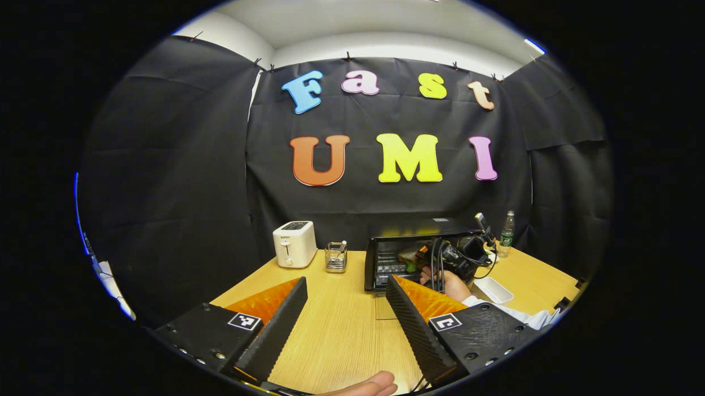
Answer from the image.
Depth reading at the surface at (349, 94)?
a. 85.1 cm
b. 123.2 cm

a

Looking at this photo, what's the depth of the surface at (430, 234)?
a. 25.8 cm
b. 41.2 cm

b

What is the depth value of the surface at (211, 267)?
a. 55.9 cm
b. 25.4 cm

a

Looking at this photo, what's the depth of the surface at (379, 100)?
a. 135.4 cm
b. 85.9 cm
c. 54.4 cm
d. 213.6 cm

b

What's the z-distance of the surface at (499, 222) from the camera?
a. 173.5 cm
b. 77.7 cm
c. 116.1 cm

b

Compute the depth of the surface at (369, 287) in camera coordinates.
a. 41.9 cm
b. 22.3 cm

a

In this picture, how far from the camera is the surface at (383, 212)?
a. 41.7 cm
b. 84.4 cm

b

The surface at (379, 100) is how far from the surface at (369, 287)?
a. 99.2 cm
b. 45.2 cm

a

